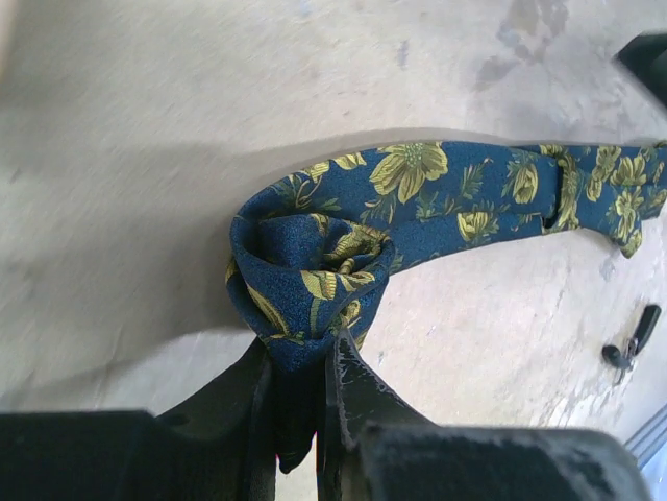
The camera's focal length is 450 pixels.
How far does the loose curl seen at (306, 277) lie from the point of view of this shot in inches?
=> roughly 4.7 inches
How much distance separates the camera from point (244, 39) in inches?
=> roughly 5.6 inches
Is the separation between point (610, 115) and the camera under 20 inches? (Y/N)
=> Y
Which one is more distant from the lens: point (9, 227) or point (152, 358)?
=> point (152, 358)
